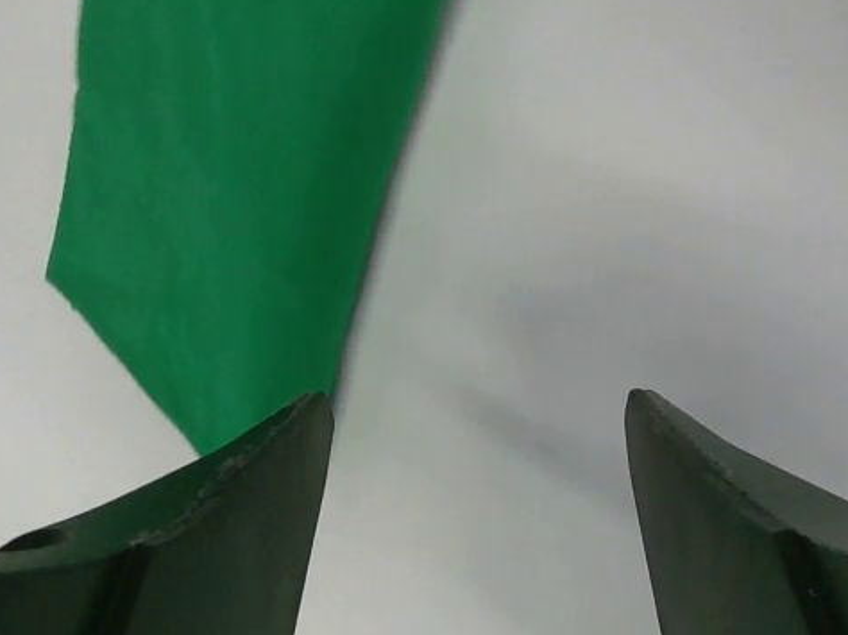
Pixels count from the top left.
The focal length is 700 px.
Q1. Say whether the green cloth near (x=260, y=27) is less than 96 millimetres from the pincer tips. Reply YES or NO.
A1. NO

